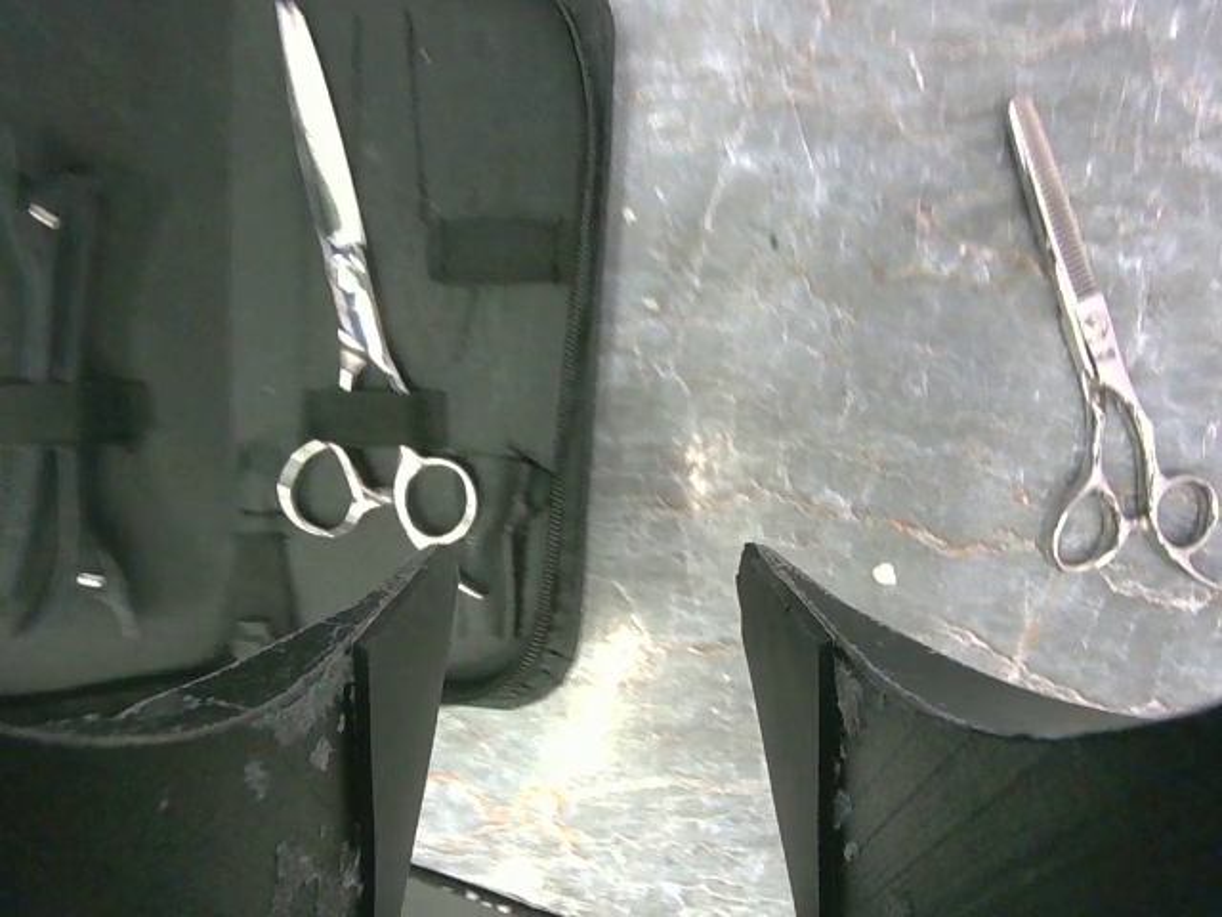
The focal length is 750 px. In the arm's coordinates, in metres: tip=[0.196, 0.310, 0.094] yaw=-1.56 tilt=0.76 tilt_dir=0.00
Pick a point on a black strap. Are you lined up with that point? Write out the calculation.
Black strap: at (48, 415)
Spot straight below the gripper: (596, 499)
Offset right in the image ≈ -0.159 m
Offset up in the image ≈ 0.028 m
Image right, in the arm's axes = (cos(yaw), sin(yaw)) = (cos(-1.56), sin(-1.56)) = (0.011, -1.000)
Image up, in the arm's axes = (-sin(yaw), cos(yaw)) = (1.000, 0.011)
Move = offset right × image right + offset up × image up = -0.159 × (0.011, -1.000) + 0.028 × (1.000, 0.011) = (0.026, 0.159) m
New position = tip + move = (0.196, 0.310) + (0.026, 0.159) = (0.222, 0.469) m
Distance to move = √(0.026² + 0.159²) = 0.161 m
Lined up (within 0.02 m)? 0.161 ≥ 0.02, so no
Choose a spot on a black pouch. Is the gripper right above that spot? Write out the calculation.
Black pouch: at (472, 104)
Spot straight below the gripper: (596, 499)
Offset right in the image ≈ -0.035 m
Offset up in the image ≈ 0.115 m
Image right, in the arm's axes = (cos(yaw), sin(yaw)) = (cos(-1.56), sin(-1.56)) = (0.011, -1.000)
Image up, in the arm's axes = (-sin(yaw), cos(yaw)) = (1.000, 0.011)
Move = offset right × image right + offset up × image up = -0.035 × (0.011, -1.000) + 0.115 × (1.000, 0.011) = (0.115, 0.036) m
New position = tip + move = (0.196, 0.310) + (0.115, 0.036) = (0.311, 0.346) m
Distance to move = √(0.115² + 0.036²) = 0.121 m
Lined up (within 0.02 m)? 0.121 ≥ 0.02, so no
